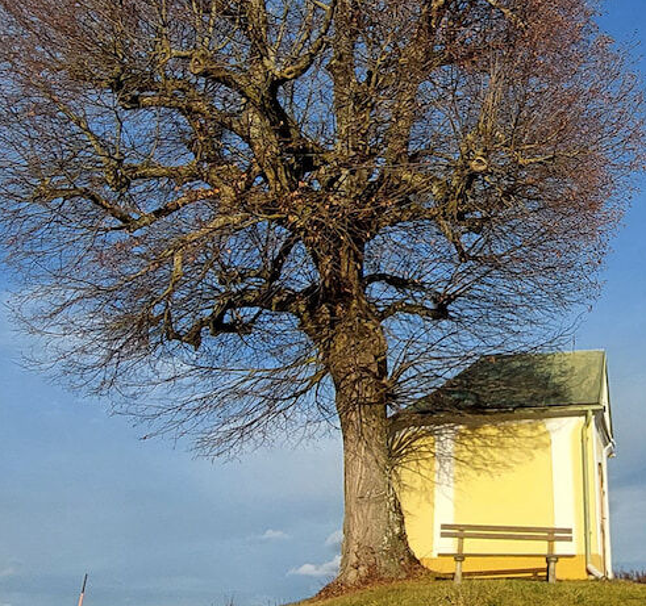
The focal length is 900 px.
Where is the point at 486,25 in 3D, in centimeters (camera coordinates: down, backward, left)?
(-537, -1722, -315)

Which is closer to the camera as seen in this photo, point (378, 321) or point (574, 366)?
point (378, 321)

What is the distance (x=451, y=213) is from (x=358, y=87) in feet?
8.86

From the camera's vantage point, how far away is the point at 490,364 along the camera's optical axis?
770 inches

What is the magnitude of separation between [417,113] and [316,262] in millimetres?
3201

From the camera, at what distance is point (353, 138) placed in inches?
592

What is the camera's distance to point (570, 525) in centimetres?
1832

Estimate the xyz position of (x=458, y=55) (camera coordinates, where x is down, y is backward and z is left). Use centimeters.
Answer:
(-458, -1654, -251)

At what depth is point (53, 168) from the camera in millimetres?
16108

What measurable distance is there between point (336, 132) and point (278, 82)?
131cm

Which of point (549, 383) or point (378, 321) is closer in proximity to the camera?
point (378, 321)

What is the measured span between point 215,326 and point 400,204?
4060mm

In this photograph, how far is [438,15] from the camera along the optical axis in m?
16.6

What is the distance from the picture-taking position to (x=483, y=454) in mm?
19237

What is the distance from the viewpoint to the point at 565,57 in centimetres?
1651

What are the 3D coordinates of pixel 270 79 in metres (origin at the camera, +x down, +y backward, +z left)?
(-3.69, -14.83, 0.87)

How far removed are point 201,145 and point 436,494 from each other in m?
8.96

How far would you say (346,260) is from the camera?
54.4 feet

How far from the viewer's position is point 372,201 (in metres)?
15.2

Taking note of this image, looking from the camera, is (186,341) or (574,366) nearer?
(186,341)

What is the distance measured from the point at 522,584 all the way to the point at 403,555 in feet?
10.7
